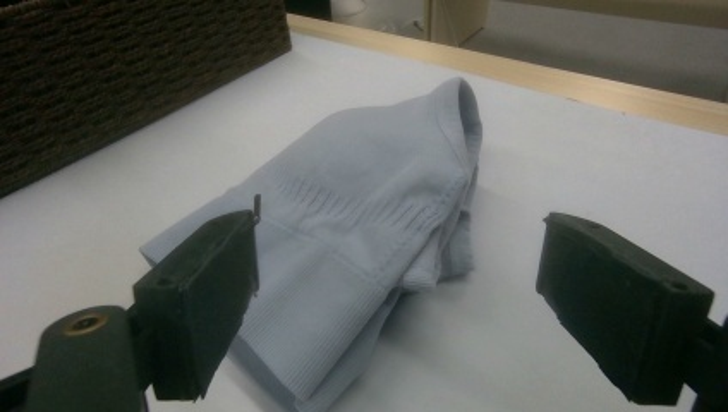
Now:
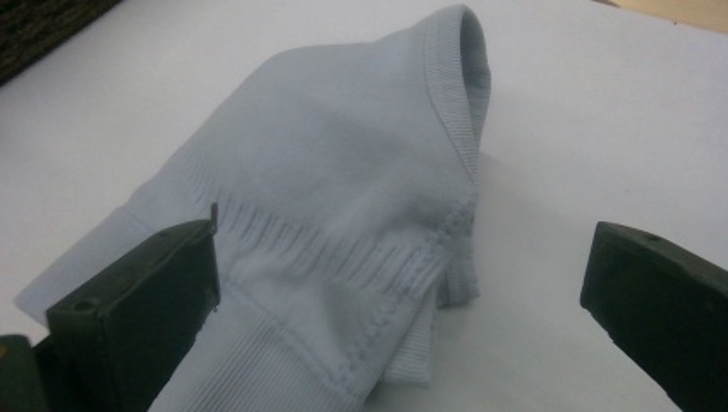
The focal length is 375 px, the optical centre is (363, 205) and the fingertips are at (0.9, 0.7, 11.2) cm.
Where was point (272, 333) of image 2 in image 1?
[327, 255]
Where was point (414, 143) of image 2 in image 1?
[426, 148]
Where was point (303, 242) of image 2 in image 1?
[351, 208]
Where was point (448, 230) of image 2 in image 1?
[448, 194]
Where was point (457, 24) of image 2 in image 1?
[457, 87]
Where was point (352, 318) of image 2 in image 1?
[383, 242]
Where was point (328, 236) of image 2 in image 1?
[369, 203]
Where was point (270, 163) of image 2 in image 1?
[327, 161]
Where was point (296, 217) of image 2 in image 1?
[347, 192]
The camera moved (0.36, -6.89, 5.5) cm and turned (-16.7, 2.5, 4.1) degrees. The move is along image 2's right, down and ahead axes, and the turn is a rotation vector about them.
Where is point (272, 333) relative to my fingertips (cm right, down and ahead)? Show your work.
Match in image 1: (327, 255)
Lens distortion: small
With the camera's turn undone = (327, 255) rotated by (16.7, -2.5, -4.1) degrees = (310, 148)
Disparity in y = 148 - 333 = -185 px
Pixels from centre = 148 - 205 = -57 px
Depth = (focal length * move down - pixels from centre * move ahead) / disparity = (375 * (-6.89) - (-57) * 5.5) / (-185) = (-2583.75 - (-313.5)) / (-185) = -2270.25 / (-185) = 12.3 cm
Right of the camera = (x - centre x) * depth / focal length = (272 - 363) * 12.3 / 375 = -3.0 cm
Down from the camera = (y - centre y) * depth / focal length = (333 - 205) * 12.3 / 375 = 4.2 cm
From the fingertips = (right, down, depth) - fingertips = (-3.0, 4.2, 12.3) - (0.9, 0.7, 11.2) = (-3.9, 3.5, 1.1) cm
Is that point where the fingertips would close? no
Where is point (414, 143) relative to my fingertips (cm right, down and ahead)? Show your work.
Match in image 1: (426, 148)
Lens distortion: small
With the camera's turn undone = (426, 148) rotated by (16.7, -2.5, -4.1) degrees = (406, 24)
Disparity in y = 24 - 143 = -119 px
Pixels from centre = 24 - 205 = -181 px
Depth = (focal length * move down - pixels from centre * move ahead) / disparity = (375 * (-6.89) - (-181) * 5.5) / (-119) = (-2583.75 - (-995.5)) / (-119) = -1588.25 / (-119) = 13.3 cm
Right of the camera = (x - centre x) * depth / focal length = (414 - 363) * 13.3 / 375 = 1.8 cm
Down from the camera = (y - centre y) * depth / focal length = (143 - 205) * 13.3 / 375 = -2.2 cm
From the fingertips = (right, down, depth) - fingertips = (1.8, -2.2, 13.3) - (0.9, 0.7, 11.2) = (0.9, -2.9, 2.1) cm
Is that point where the fingertips would close? no
